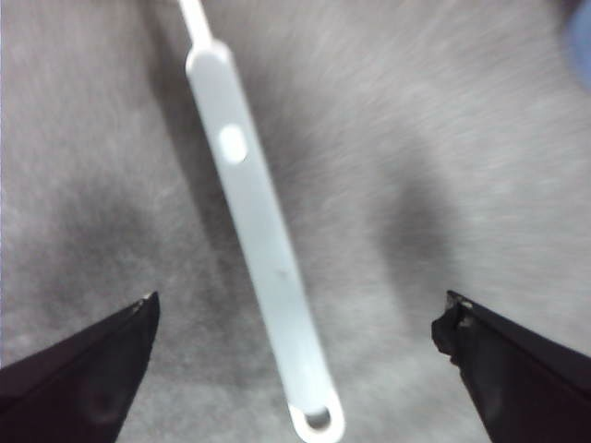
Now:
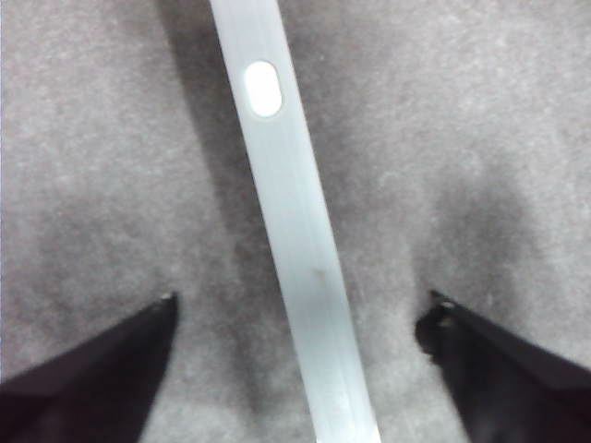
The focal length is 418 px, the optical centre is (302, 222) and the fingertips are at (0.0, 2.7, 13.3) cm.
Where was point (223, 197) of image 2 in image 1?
[207, 223]
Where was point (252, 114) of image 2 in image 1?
[226, 163]
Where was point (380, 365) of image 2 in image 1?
[335, 344]
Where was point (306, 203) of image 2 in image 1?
[269, 224]
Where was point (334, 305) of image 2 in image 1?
[296, 298]
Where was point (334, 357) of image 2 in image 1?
[298, 336]
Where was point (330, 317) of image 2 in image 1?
[294, 307]
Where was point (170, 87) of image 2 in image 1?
[163, 145]
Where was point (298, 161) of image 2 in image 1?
[262, 193]
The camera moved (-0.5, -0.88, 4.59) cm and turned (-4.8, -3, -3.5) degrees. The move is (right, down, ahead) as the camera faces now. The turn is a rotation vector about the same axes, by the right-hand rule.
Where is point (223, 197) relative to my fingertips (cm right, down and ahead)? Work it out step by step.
In image 1: (207, 223)
Lens distortion: small
Without the rotation = (207, 223) rotated by (4.8, 3, 3.5) degrees = (231, 183)
Disparity in y = 183 − 197 = -14 px
Pixels from centre = 183 − 222 = -39 px
Depth = (focal length × move down − pixels from centre × move ahead) / disparity = (418 × (-0.88) − (-39) × 4.59) / (-14) = (-367.84 − (-179.01)) / (-14) = -188.83 / (-14) = 13.5 cm
Right of the camera = (x − centre x) × depth / focal length = (223 − 302) × 13.5 / 418 = -2.6 cm
Down from the camera = (y − centre y) × depth / focal length = (197 − 222) × 13.5 / 418 = -0.8 cm
Offset = (right, down, depth) − fingertips = (-2.6, -0.8, 13.5) − (0.0, 2.7, 13.3) = (-2.6, -3.5, 0.2) cm
Is that point where the fingertips would close? no
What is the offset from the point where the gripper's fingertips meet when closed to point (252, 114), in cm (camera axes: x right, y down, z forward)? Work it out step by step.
In image 1: (226, 163)
Lens distortion: small
Without the rotation = (226, 163) rotated by (4.8, 3, 3.5) degrees = (252, 123)
Disparity in y = 123 − 114 = 9 px, too small to triangulate
Estimated depth ≈ 12.3 cm
Right of the camera = (x − centre x) × depth / focal length = (252 − 302) × 12.3 / 418 = -1.5 cm
Down from the camera = (y − centre y) × depth / focal length = (114 − 222) × 12.3 / 418 = -3.2 cm
Offset = (right, down, depth) − fingertips = (-1.5, -3.2, 12.3) − (0.0, 2.7, 13.3) = (-1.5, -5.9, -1.0) cm
Is that point where the fingertips would close? no
